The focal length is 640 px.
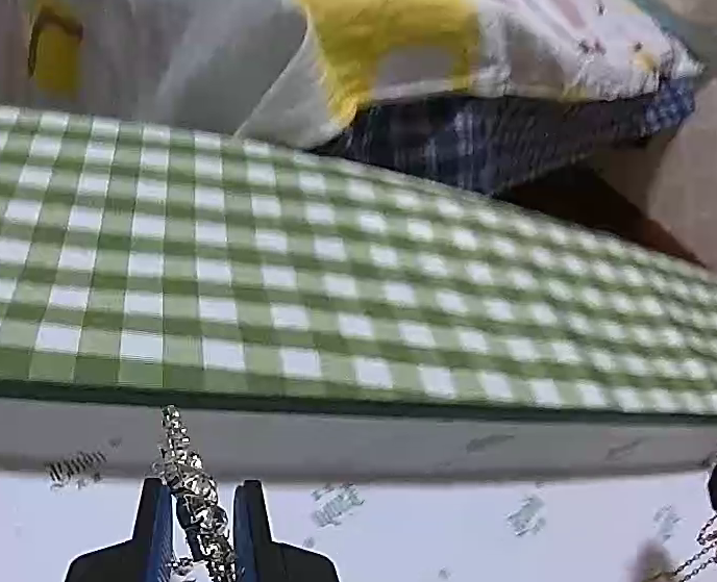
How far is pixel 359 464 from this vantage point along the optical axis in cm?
19.1

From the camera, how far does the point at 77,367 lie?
0.191m

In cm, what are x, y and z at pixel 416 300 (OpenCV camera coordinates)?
(2.7, 0.4, 30.1)

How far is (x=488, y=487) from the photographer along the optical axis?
0.212 metres

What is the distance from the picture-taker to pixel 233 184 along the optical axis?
1.062 feet

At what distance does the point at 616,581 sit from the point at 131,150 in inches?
11.82

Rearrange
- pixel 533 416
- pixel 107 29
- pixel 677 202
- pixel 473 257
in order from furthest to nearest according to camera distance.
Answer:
pixel 677 202 → pixel 107 29 → pixel 473 257 → pixel 533 416

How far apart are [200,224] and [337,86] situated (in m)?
0.144

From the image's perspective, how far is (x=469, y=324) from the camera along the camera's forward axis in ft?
0.985

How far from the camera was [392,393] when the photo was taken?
236 millimetres

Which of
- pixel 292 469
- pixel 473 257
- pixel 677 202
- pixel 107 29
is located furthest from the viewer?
pixel 677 202

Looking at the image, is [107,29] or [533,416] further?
[107,29]

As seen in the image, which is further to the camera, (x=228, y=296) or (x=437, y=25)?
(x=437, y=25)

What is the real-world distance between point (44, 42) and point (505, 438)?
1.604ft

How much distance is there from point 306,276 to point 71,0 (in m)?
0.339

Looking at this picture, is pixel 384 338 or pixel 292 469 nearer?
pixel 292 469

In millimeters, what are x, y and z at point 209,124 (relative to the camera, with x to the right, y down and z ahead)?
(-90, -106, 389)

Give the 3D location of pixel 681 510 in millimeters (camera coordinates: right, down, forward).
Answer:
(145, 88, 243)

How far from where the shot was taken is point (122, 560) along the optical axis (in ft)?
0.273

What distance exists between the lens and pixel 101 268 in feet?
0.803

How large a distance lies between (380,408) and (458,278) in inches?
6.32

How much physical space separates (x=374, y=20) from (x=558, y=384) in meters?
0.259

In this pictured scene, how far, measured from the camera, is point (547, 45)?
0.657m
